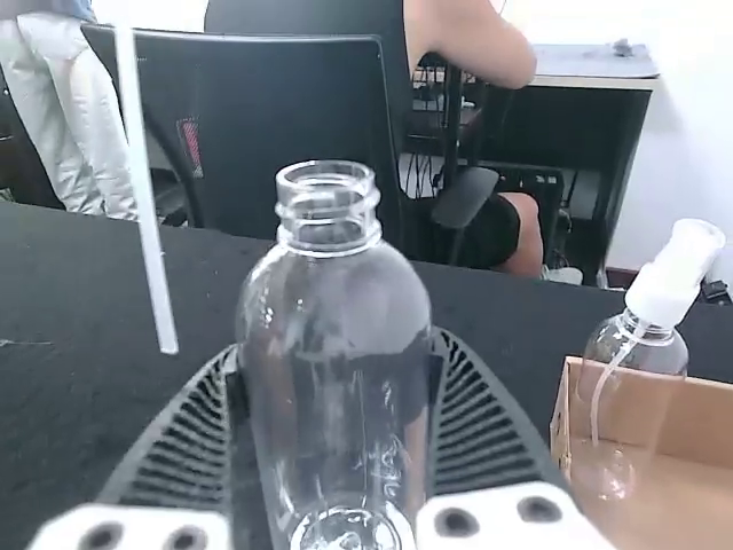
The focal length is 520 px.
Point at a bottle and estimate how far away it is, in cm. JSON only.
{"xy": [335, 309], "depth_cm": 12.8}
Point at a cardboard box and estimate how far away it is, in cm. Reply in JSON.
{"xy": [680, 503], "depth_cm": 25.9}
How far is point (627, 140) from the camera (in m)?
1.42
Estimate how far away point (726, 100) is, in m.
1.27
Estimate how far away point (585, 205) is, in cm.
157.2
